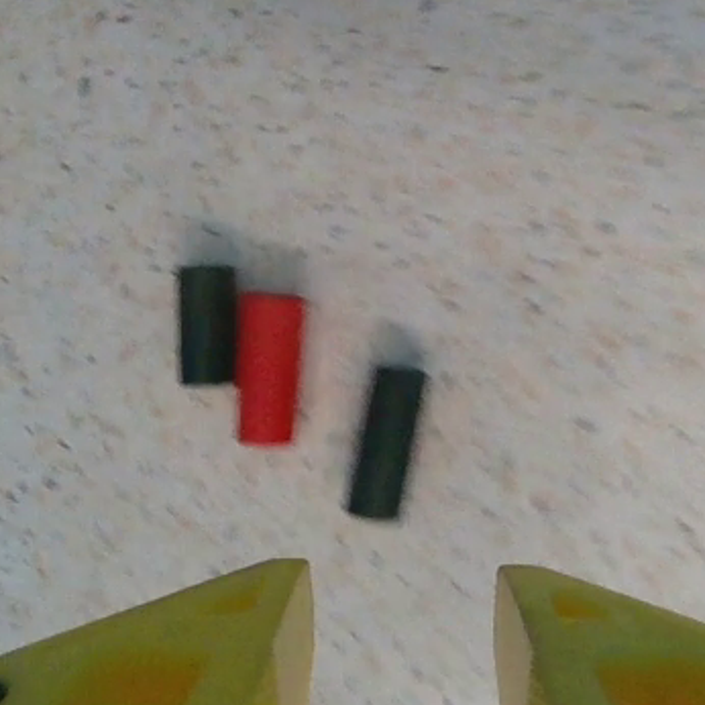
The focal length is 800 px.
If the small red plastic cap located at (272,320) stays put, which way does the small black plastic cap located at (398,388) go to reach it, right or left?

left

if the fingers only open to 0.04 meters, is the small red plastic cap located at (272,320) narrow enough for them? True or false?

true

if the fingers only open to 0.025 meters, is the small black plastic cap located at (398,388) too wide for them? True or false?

false

